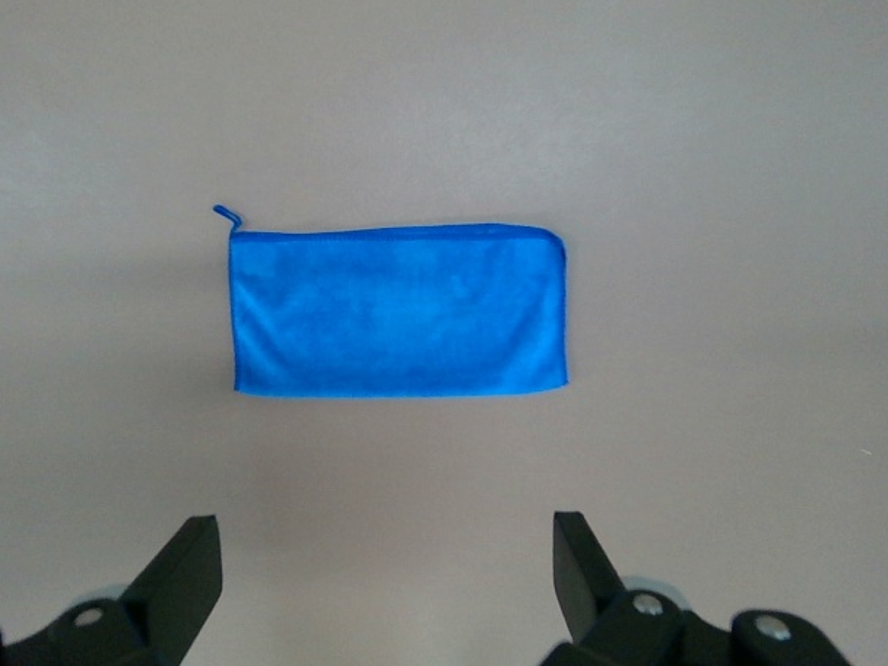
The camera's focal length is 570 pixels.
Q1. So if I just push forward from here, do I pass within 28 millimetres of the blue cloth near column 438, row 308? (yes/no)
A1. no

Q2. How far ahead, along the approach direction, is the blue cloth near column 438, row 308 from the gripper fingers (millimetres)? No need to be exact. Write numbers in words.
A2. three hundred thirty-eight millimetres

